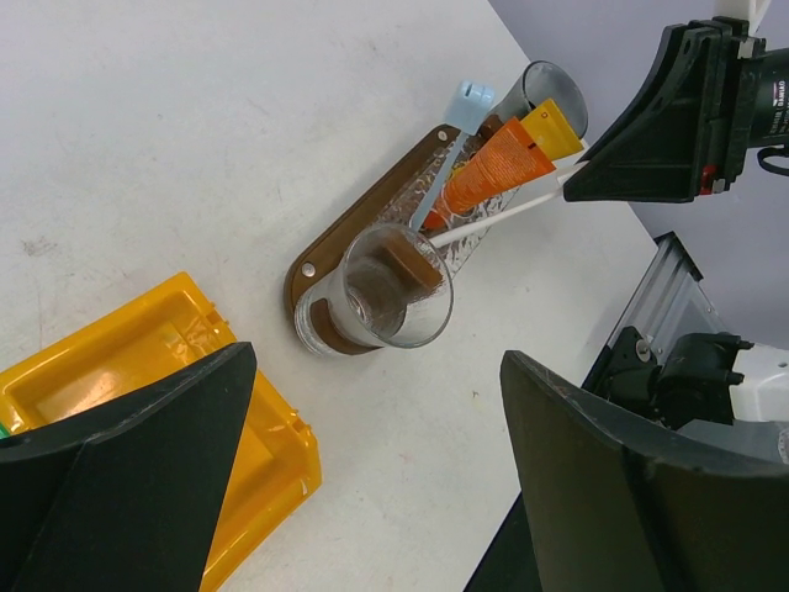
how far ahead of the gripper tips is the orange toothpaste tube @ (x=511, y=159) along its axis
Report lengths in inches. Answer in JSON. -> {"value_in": 8.5}
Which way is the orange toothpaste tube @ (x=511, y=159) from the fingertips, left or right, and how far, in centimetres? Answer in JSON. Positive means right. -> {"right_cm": 8.6}
